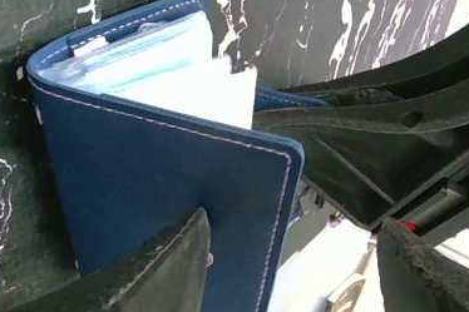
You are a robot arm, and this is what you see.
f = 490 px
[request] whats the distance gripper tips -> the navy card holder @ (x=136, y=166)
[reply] I'd put it at 4.7 cm.
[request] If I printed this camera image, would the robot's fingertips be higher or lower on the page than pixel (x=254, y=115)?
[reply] In the camera image, the robot's fingertips appear lower than pixel (x=254, y=115).
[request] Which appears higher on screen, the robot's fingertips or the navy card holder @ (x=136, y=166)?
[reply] The navy card holder @ (x=136, y=166) is higher in the image.
